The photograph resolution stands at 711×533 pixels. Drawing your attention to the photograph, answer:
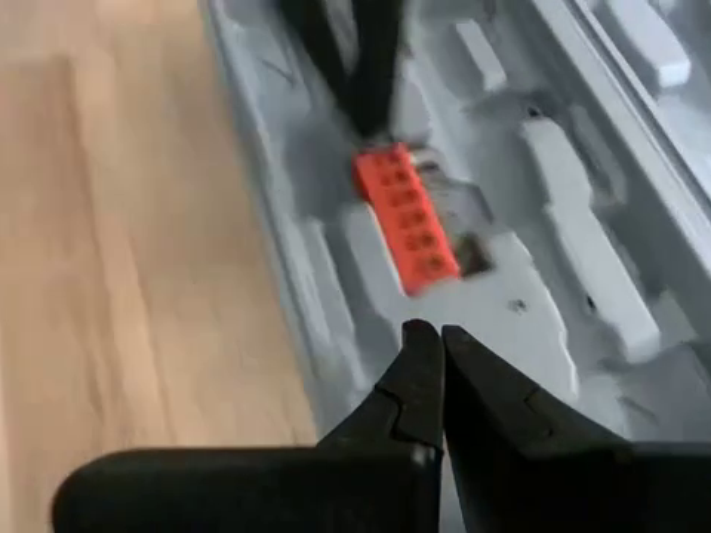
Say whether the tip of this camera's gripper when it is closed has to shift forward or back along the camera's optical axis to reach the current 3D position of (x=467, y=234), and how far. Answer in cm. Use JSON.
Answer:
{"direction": "forward", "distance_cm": 3.3}

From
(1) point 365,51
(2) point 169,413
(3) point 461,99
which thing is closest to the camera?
(1) point 365,51

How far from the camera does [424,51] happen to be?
17.2 centimetres

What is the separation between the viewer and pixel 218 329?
0.145 m

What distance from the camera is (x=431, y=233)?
5.36 inches

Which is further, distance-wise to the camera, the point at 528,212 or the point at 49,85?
the point at 49,85

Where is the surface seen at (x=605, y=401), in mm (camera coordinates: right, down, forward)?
(70, 38, 129)

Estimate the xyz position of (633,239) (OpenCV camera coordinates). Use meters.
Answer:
(0.087, -0.009, 0.143)

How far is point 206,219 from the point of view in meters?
0.160

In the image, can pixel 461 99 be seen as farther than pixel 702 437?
Yes

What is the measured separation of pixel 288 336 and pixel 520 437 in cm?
9.4

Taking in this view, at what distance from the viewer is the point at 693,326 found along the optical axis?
13.2 cm

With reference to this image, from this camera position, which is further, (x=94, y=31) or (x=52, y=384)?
(x=94, y=31)

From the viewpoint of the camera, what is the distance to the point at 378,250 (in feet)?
0.441

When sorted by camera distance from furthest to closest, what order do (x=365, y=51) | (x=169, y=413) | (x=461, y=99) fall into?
1. (x=461, y=99)
2. (x=169, y=413)
3. (x=365, y=51)

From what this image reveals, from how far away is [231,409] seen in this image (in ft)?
0.444

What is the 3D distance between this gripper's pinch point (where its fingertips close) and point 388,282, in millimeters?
30

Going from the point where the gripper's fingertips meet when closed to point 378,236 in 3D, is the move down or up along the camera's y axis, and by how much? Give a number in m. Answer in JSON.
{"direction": "up", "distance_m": 0.027}

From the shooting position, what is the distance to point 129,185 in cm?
16.5

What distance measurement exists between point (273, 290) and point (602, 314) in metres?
0.096

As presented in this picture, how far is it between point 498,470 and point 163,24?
7.97 inches

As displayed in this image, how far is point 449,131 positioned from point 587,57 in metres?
0.054

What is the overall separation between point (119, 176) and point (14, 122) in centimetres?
4.3

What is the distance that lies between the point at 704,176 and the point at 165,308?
170mm

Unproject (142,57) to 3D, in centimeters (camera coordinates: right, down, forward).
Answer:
(-7.9, -7.9, 18.8)

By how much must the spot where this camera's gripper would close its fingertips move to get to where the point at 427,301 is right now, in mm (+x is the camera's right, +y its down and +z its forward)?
(-1, -10, 22)

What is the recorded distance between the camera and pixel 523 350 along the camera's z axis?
12.5 centimetres
